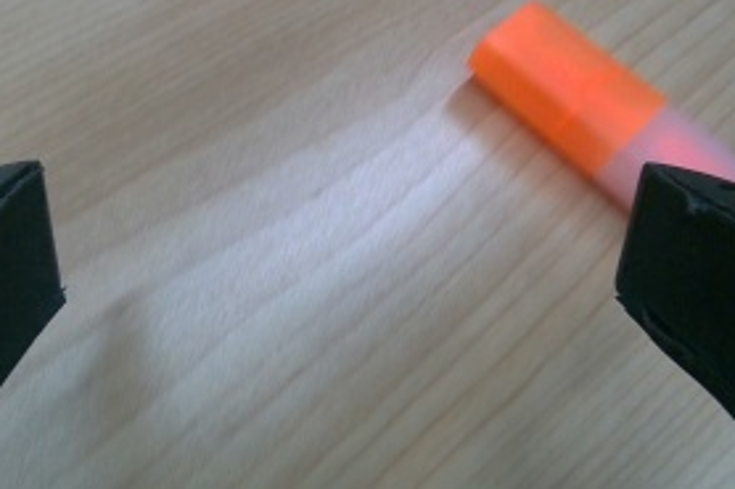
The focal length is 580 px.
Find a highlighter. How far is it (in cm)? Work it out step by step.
Pixel: (606, 120)
Endpoints: (597, 185), (664, 99)
Size in pixels = sqrt((664 - 597)^2 + (185 - 99)^2) = 109 px
Actual size: about 2.4 cm
Distance = focal length * actual size / size in pixels = 580 * 2.4 / 109 = 12.8 cm
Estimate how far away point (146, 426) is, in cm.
11.0
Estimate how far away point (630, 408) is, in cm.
11.6
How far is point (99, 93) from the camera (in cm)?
14.2
